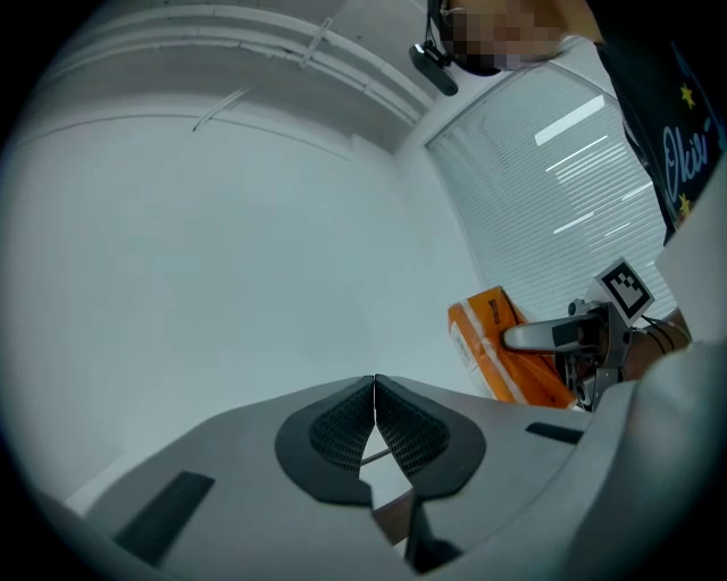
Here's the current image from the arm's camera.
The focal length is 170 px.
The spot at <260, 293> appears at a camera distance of 0.529 m.
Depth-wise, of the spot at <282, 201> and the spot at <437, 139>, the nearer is the spot at <282, 201>.
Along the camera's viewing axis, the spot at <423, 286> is 1.033 m out.
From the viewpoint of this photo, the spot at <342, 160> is 1.054 m away.
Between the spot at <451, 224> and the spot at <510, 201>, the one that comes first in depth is the spot at <510, 201>.
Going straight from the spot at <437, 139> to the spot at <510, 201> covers 0.779 m.
